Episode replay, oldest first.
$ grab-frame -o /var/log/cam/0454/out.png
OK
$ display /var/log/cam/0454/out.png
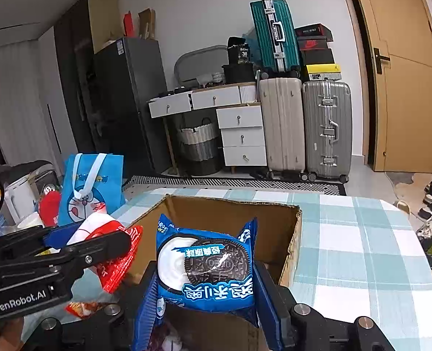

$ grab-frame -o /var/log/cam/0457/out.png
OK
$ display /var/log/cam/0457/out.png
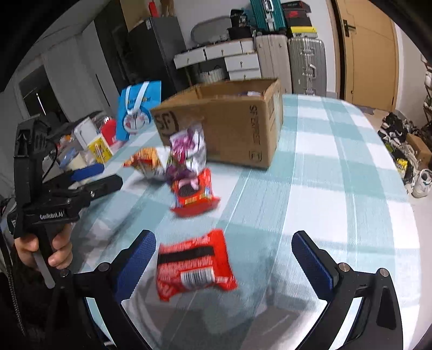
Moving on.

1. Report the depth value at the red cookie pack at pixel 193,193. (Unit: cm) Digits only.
21.1
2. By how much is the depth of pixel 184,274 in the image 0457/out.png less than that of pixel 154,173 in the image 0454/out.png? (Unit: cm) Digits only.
259.0
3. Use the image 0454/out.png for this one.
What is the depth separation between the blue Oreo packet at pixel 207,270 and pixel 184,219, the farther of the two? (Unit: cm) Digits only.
25.8
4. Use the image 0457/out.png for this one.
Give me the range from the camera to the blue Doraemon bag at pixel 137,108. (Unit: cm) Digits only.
61.2
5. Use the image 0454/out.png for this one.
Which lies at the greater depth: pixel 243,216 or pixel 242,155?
pixel 242,155
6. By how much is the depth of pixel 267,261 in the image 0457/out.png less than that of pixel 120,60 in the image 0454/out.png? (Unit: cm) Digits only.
214.6
